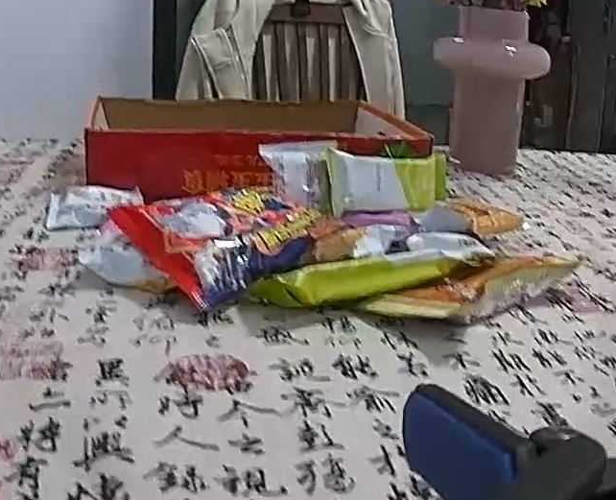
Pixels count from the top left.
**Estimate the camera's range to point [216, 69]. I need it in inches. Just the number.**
58.8

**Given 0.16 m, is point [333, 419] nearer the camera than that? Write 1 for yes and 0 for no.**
0

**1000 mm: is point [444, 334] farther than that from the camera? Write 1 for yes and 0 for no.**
0

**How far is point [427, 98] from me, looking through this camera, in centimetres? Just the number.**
256.7

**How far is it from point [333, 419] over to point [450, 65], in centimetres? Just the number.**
60.8

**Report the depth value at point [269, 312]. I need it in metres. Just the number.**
0.440

